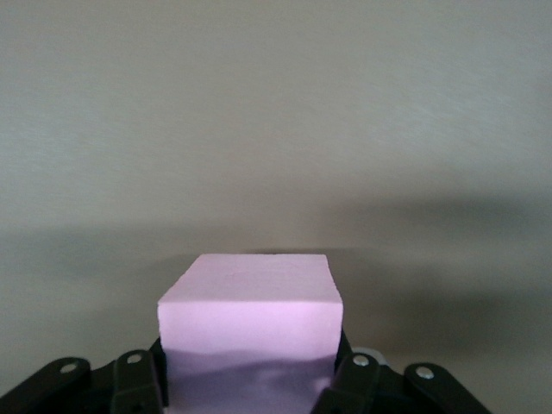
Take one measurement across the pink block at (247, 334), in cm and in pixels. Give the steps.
True span ≈ 6.2 cm
Opposite edges: (160, 334), (340, 334)
Apparent span = 340 - 160 = 180 px
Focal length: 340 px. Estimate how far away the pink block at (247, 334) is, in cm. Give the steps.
Distance from the camera = focal length × true span / apparent span = 340 × 6.2 / 180 = 11.7 cm
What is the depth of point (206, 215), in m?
0.20
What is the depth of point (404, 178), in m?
0.20
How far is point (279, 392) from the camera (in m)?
0.12
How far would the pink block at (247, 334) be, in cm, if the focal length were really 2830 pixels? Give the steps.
Distance from the camera = focal length × true span / apparent span = 2830 × 6.2 / 180 = 97.5 cm
